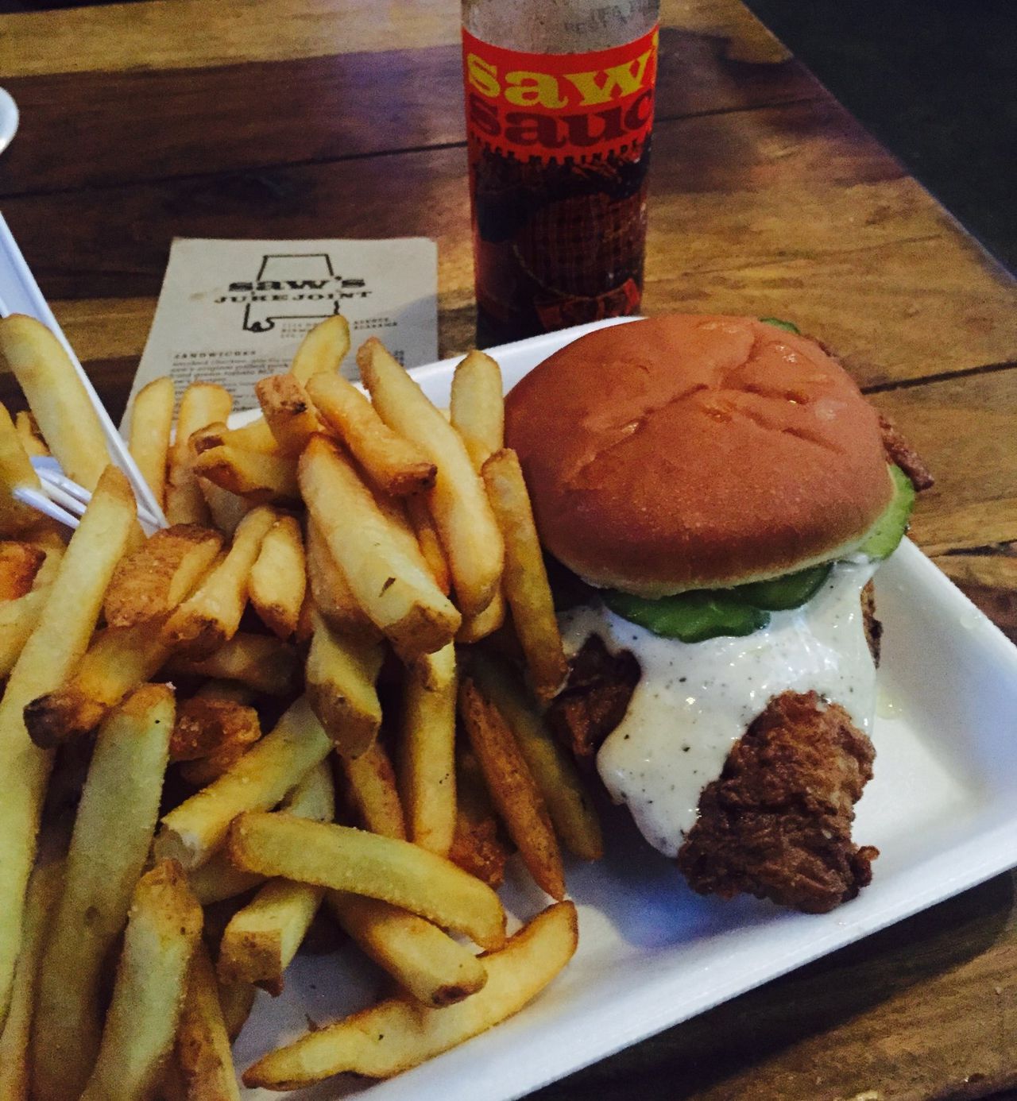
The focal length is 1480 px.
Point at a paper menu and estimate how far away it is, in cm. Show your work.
Pixel: (282, 303)
Edge pixels: (152, 327), (436, 283)
Span in the image = √((436 − 152)² + (327 − 283)²) = 287 px
Physical span ≈ 11.8 cm
Depth = focal length × physical span ÷ span in the image = 1480 × 11.8 ÷ 287 = 60.9 cm
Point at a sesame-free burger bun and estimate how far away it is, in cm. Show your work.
Pixel: (697, 453)
Edge pixels: (508, 442), (885, 462)
Span in the image = √((885 − 508)² + (462 − 442)²) = 378 px
Physical span ≈ 9.9 cm
Depth = focal length × physical span ÷ span in the image = 1480 × 9.9 ÷ 378 = 38.8 cm
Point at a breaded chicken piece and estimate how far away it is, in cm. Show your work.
Pixel: (786, 810)
Edge pixels: (753, 894), (830, 705)
Span in the image = √((830 − 753)² + (894 − 705)²) = 204 px
Physical span ≈ 5.1 cm
Depth = focal length × physical span ÷ span in the image = 1480 × 5.1 ÷ 204 = 37.0 cm
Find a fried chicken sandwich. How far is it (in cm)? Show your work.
Pixel: (721, 588)
Edge pixels: (677, 315), (774, 901)
Span in the image = √((774 − 677)² + (901 − 315)²) = 594 px
Physical span ≈ 15.5 cm
Depth = focal length × physical span ÷ span in the image = 1480 × 15.5 ÷ 594 = 38.6 cm
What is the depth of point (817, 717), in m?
0.380
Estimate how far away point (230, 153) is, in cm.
71.7
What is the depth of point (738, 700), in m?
0.380
